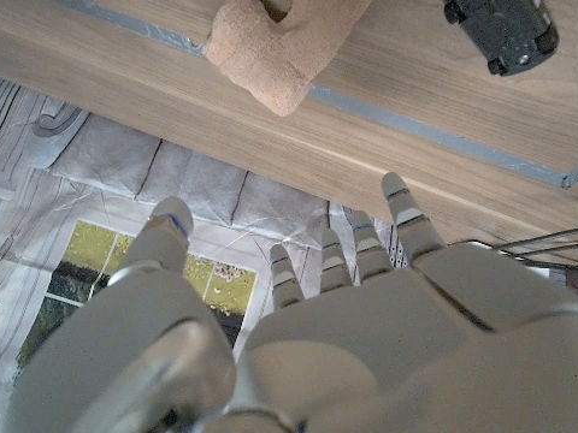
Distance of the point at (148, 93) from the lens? 38.9 centimetres
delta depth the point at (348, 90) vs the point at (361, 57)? 3.7 centimetres
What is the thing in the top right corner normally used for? It's a toy car, for playing with.
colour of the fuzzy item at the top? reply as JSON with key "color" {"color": "peach"}
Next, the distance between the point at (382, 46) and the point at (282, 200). 33.6 centimetres
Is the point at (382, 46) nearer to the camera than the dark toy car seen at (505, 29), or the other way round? the dark toy car seen at (505, 29)
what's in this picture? A robot hand is held over a wooden surface and a printed cloth, with a fuzzy peach-coloured item and a dark toy car near the top.
